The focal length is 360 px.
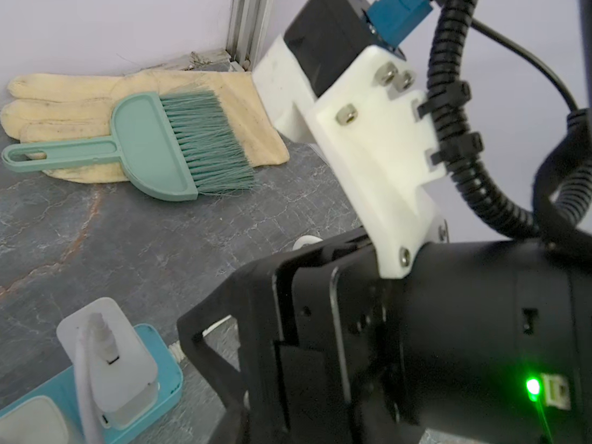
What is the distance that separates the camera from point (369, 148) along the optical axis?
11.3cm

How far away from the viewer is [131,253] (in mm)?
288

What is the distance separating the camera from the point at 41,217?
28.2cm

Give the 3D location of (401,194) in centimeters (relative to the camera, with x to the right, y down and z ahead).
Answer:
(3.3, -0.8, 11.3)

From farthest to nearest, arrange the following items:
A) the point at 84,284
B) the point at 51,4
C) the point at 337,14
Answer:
1. the point at 51,4
2. the point at 84,284
3. the point at 337,14

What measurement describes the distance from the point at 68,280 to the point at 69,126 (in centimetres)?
13.6

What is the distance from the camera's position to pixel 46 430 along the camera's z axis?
171mm

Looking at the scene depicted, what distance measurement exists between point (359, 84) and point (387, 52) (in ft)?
0.039

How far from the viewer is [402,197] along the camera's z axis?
11.3 cm

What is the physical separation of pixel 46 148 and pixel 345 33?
0.937 feet

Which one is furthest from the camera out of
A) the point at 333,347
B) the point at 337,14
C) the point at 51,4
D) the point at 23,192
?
the point at 51,4

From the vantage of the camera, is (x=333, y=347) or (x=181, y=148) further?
(x=181, y=148)

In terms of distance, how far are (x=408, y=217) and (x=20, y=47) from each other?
1.340 feet

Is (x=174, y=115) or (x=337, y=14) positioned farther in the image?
(x=174, y=115)

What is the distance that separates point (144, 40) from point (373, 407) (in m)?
0.467

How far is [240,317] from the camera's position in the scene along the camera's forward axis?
0.107 metres

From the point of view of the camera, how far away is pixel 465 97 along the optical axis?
0.097m

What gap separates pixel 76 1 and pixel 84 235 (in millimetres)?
232

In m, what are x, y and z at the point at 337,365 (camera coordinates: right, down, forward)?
(0.010, 0.032, 0.088)

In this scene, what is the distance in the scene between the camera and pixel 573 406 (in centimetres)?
7.7

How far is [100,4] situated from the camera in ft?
1.223

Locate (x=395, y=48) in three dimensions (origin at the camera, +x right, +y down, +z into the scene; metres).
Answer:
(0.031, -0.051, 0.114)

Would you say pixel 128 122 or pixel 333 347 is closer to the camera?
pixel 333 347
